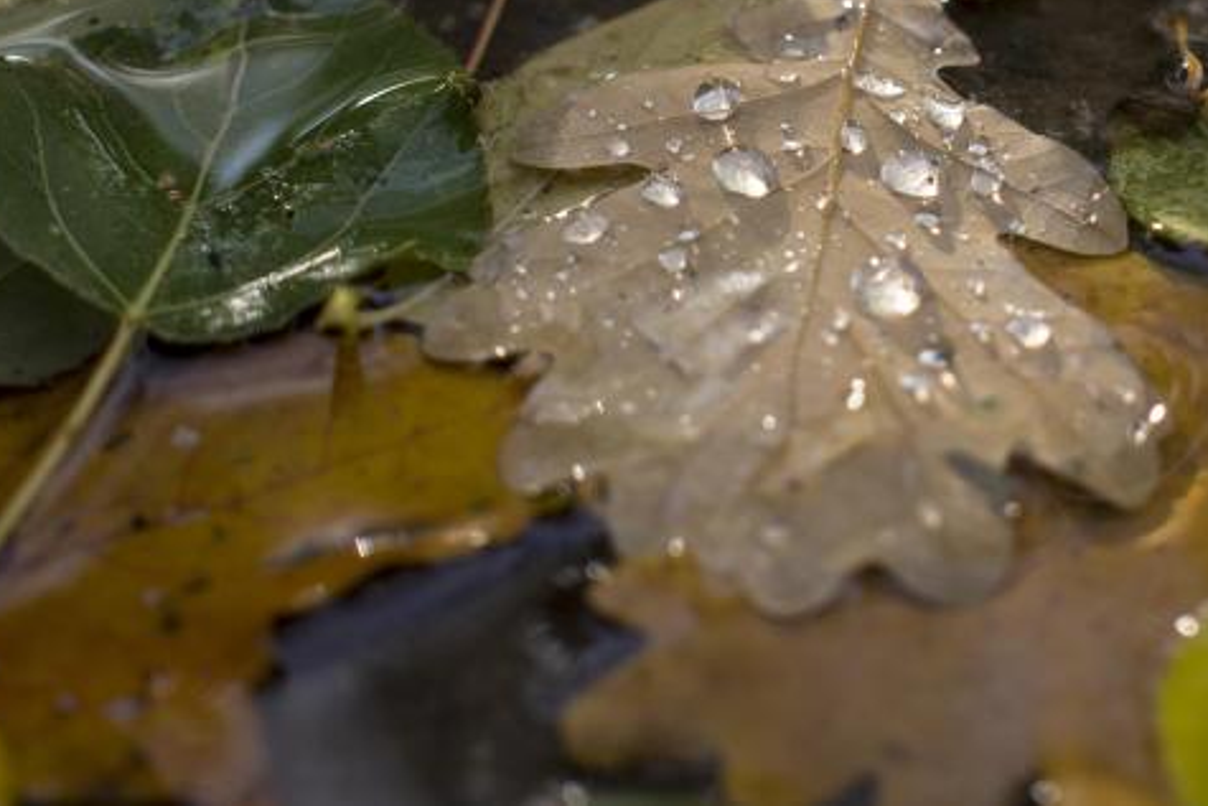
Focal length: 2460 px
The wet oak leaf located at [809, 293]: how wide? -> 7.4 centimetres
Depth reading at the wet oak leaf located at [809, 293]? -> 26.3 centimetres
